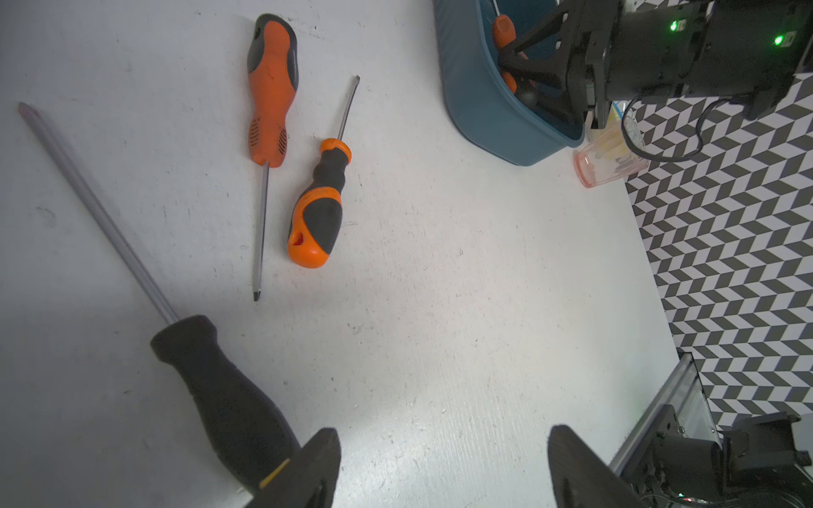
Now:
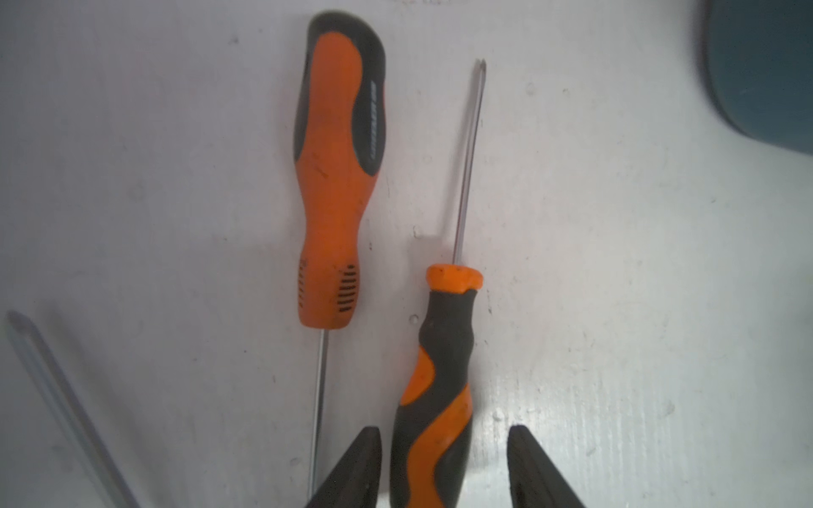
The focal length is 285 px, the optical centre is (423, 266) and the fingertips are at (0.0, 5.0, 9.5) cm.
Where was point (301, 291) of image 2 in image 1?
[253, 138]
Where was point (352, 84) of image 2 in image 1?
[285, 45]
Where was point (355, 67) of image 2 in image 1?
[287, 39]
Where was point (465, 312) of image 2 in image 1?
[341, 163]
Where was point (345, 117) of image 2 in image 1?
[283, 56]
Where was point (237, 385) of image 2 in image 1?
[200, 196]
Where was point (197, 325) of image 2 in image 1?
[169, 154]
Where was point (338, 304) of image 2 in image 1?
[278, 146]
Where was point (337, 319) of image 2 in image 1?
[277, 156]
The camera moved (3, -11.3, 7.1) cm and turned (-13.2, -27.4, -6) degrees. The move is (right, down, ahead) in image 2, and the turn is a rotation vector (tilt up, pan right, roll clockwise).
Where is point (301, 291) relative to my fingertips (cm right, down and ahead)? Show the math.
In image 1: (253, 138)
Lens distortion: small, but non-square pixels can throw off triangulation
Depth: about 8.3 cm
Right of the camera = (x - centre x) * depth / focal length = (301 - 423) * 8.3 / 285 = -3.6 cm
Down from the camera = (y - centre y) * depth / focal length = (291 - 266) * 8.3 / 285 = 0.7 cm
Offset = (right, down, depth) - fingertips = (-3.6, 0.7, 8.3) - (0.0, 5.0, 9.5) = (-3.6, -4.3, -1.2) cm
Between the fingers? no
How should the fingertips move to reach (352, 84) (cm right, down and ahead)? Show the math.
In image 1: (285, 45)
Lens distortion: small, but non-square pixels can throw off triangulation
Depth: about 7.7 cm
Right of the camera: about -2.0 cm
Down from the camera: about -4.6 cm
Offset = (right, down, depth) - fingertips = (-2.0, -4.6, 7.7) - (0.0, 5.0, 9.5) = (-2.0, -9.6, -1.8) cm
Between the fingers? no
